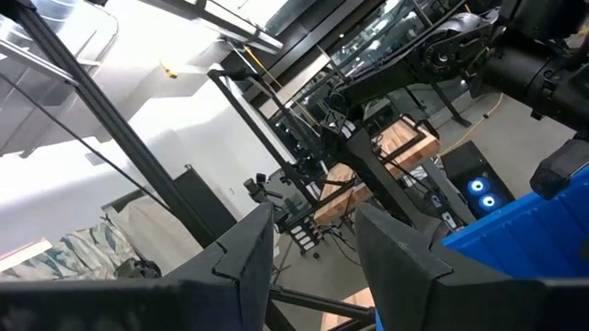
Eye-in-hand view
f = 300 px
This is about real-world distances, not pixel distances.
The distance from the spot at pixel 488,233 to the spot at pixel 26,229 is 3.61 metres.
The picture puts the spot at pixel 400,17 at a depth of 4.16 metres.
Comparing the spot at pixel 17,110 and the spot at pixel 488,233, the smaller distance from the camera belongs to the spot at pixel 488,233.
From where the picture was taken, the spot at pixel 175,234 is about 3.19 metres away.
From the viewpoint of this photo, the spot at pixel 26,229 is 2.72 metres away.
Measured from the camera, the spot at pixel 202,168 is 3.84 metres away.
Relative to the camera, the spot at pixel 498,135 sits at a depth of 2.94 metres.
